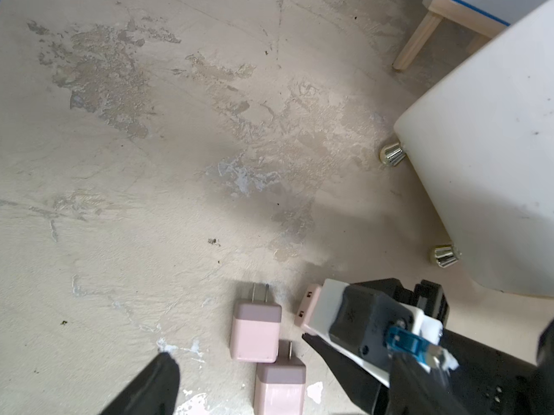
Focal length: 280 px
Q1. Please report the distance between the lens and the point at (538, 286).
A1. 20.4 cm.

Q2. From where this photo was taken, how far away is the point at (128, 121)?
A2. 27.8 cm.

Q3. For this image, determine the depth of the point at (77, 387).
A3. 23.1 cm.

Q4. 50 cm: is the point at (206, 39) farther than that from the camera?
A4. No.

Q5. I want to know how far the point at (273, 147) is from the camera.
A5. 30.6 cm.

